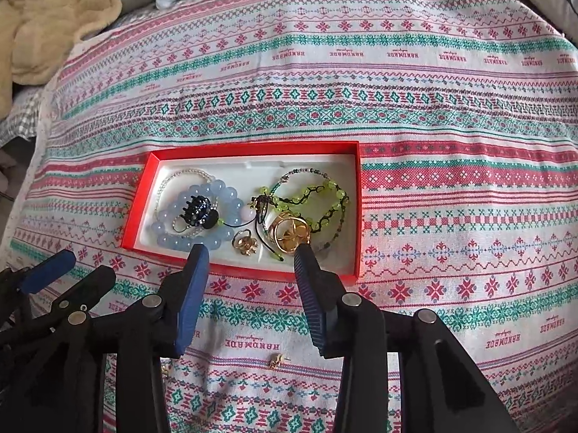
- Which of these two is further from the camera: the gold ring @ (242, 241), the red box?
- The red box
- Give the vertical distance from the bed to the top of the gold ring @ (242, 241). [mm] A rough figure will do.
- 28 mm
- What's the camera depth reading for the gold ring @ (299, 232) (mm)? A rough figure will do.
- 175 mm
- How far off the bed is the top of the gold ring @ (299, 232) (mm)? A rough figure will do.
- 30 mm
